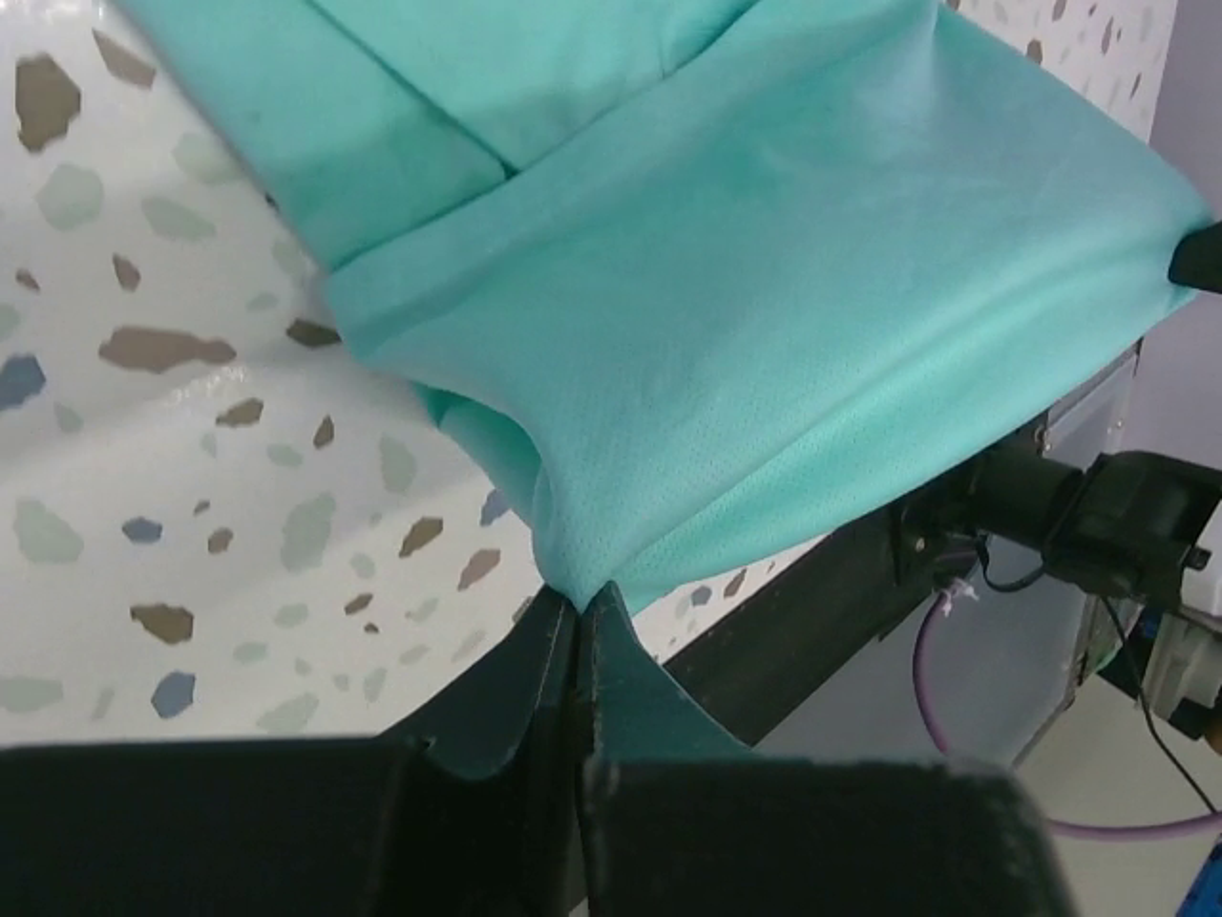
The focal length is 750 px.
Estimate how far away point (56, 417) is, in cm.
18.6
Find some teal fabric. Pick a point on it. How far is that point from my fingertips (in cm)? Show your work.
Where the fingertips would meet: pixel (582, 588), depth ≈ 14.8 cm
Teal fabric: pixel (829, 249), depth ≈ 18.1 cm
Forward = object depth - fingertip depth = 18.1 - 14.8 = 3.3 cm
Right of the fingertips ≈ 5.8 cm
Down from the fingertips ≈ -7.7 cm
Straight-line distance = √(forward² + right² + down²) = √(3.3² + 5.8² + (-7.7)²) = 10.2 cm
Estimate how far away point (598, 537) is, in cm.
13.1
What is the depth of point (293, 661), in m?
0.251
